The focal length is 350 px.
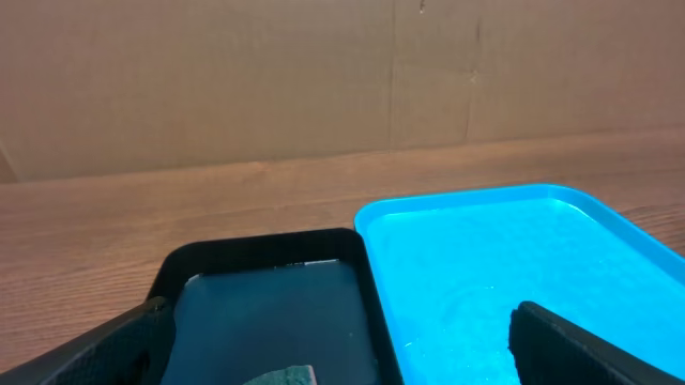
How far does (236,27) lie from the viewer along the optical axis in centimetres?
51.9

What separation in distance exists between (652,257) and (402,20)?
17.56 inches

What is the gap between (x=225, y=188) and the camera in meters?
0.53

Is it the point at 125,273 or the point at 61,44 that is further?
the point at 61,44

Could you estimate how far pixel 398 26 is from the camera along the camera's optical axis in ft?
1.79

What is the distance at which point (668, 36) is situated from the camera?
610 mm

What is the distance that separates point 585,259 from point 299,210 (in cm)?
33.2

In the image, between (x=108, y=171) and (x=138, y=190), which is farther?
(x=108, y=171)

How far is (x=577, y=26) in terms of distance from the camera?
1.906 feet

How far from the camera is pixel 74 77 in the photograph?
20.63 inches

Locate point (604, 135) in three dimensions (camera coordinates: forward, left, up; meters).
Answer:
(0.661, -0.500, 0.111)

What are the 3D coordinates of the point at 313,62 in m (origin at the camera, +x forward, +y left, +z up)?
(0.556, 0.049, 0.210)

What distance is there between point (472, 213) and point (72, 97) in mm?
620

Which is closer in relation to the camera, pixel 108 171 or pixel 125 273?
pixel 125 273

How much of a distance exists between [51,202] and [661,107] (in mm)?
1089

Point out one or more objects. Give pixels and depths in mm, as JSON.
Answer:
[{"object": "cardboard wall", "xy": [320, 74], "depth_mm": 567}]

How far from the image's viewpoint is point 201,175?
22.43 inches

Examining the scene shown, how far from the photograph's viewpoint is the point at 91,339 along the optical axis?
6.7 cm
